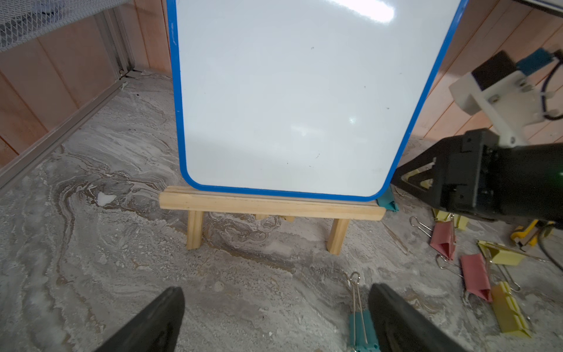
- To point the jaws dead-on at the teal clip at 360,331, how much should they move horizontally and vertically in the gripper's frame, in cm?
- I'd say 8.4 cm to the right and 12.6 cm down.
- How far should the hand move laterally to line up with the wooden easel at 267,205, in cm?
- Around 0.8 cm to the left.
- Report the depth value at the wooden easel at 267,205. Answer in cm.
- Approximately 18.5 cm.
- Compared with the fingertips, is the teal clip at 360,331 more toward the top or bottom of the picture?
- The teal clip at 360,331 is closer to the bottom edge than the fingertips.
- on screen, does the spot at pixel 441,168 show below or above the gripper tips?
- In the photo, the spot at pixel 441,168 is above the gripper tips.
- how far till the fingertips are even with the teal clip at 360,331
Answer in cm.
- 4.9 cm.
